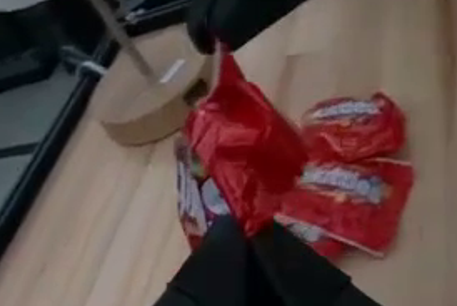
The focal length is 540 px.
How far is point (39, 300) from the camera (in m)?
0.45
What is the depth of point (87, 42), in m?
2.73
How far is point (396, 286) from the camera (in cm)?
30.9
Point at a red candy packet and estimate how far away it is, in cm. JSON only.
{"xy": [249, 149], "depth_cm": 9.4}
